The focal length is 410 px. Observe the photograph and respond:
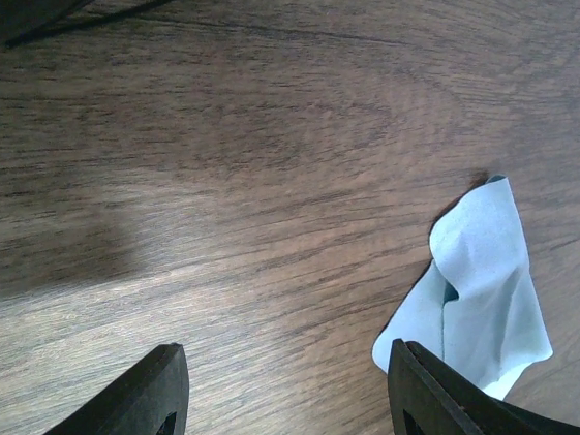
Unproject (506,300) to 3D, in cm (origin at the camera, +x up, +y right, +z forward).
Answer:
(-4.1, 10.6, 19.8)

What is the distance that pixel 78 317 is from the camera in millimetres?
107

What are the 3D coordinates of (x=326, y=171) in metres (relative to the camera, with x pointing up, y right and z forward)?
(0.015, 0.011, 0.129)

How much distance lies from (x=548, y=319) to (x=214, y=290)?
0.216 m

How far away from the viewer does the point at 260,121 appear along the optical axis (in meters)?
0.113

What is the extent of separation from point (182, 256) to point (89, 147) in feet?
0.126

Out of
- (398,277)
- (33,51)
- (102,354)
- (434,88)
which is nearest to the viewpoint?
(33,51)

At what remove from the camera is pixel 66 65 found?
8.7cm

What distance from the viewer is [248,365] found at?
0.140 meters

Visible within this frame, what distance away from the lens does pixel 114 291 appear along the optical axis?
10.9cm

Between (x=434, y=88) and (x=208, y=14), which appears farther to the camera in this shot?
(x=434, y=88)

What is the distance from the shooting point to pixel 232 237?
0.121 m

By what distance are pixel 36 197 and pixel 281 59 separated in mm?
71

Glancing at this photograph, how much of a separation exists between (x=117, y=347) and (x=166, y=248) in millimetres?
33

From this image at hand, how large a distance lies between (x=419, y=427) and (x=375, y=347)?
0.095 m

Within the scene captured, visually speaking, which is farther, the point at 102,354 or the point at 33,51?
the point at 102,354

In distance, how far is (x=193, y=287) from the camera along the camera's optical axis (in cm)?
12.0

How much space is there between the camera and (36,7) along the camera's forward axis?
0.078m

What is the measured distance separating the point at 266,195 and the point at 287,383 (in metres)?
0.076

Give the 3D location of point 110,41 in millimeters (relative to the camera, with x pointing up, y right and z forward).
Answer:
(39, -40, 90)

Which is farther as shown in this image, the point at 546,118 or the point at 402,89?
the point at 546,118

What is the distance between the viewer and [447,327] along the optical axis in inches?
7.48

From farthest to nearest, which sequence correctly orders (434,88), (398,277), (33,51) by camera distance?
(398,277)
(434,88)
(33,51)
